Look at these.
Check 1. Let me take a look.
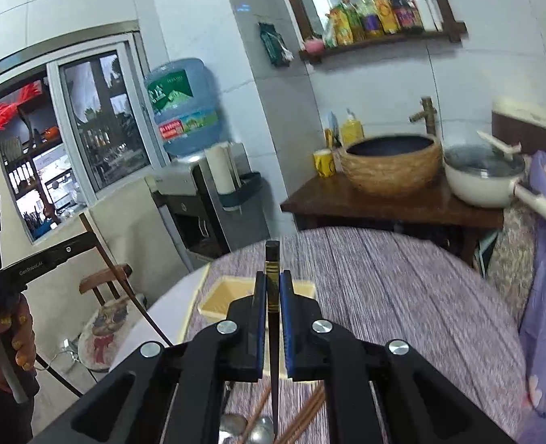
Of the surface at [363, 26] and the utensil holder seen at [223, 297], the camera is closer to the utensil holder seen at [223, 297].
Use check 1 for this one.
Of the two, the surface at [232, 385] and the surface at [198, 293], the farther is the surface at [198, 293].
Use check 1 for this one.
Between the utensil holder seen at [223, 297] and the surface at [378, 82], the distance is 104.8 cm.
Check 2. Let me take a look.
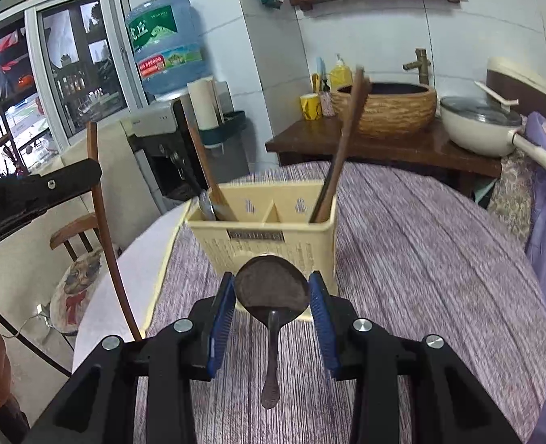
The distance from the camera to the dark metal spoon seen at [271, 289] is 10.9 cm.
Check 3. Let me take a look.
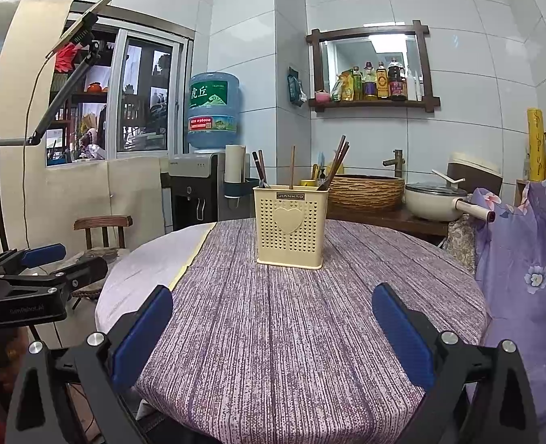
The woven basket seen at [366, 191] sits 95.9 cm from the camera.
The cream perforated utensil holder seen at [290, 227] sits 47.5 cm from the camera.
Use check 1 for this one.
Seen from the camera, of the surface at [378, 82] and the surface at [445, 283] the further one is the surface at [378, 82].
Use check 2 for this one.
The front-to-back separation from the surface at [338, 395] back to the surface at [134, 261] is 24.5 cm.
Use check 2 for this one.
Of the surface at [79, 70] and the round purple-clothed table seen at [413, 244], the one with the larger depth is the surface at [79, 70].
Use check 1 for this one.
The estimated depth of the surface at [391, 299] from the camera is 40.8 cm.
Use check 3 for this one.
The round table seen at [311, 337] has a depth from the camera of 28.1 cm.
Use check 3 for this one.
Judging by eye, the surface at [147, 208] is 113.9 cm from the camera.
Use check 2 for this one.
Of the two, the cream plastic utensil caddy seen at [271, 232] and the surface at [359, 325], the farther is the cream plastic utensil caddy seen at [271, 232].
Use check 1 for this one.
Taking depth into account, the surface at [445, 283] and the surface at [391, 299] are 11.9 cm apart.
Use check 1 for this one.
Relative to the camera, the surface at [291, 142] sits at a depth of 100.2 cm.
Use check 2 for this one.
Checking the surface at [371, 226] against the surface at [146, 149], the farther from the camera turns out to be the surface at [146, 149].
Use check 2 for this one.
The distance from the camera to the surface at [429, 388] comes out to 4.5 cm.
